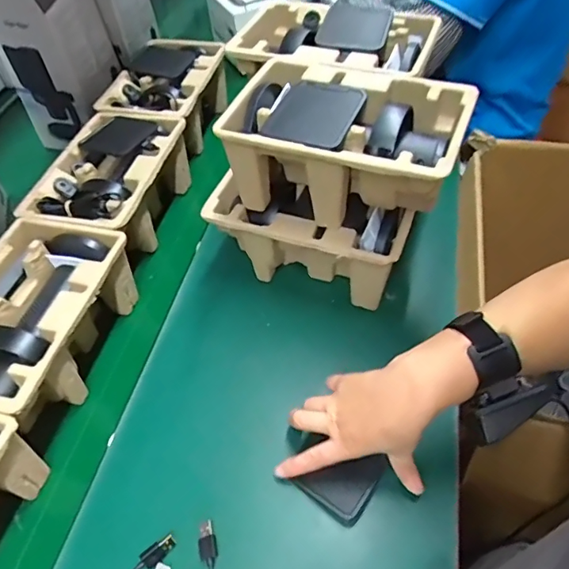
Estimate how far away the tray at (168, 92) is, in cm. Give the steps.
Opposite edges: (129, 63), (225, 108)
Actual size ≈ 17.9 cm
Size in pixels = √((225 − 129)² + (108 − 63)²) = 106 px
Focal length ≈ 480 px
Depth = focal length × actual size / size in pixels = 480 × 17.9 / 106 = 81.1 cm
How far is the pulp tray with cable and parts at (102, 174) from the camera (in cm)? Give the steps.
Opposite edges: (34, 185), (190, 185)
Actual size ≈ 22.0 cm
Size in pixels = 190 − 34 = 156 px
Depth = focal length × actual size / size in pixels = 480 × 22.0 / 156 = 67.7 cm
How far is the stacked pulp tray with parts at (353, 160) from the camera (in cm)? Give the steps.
Opposite edges: (213, 127), (454, 165)
Actual size ≈ 26.6 cm
Size in pixels = √((454 − 213)² + (165 − 127)²) = 244 px
Depth = focal length × actual size / size in pixels = 480 × 26.6 / 244 = 52.3 cm
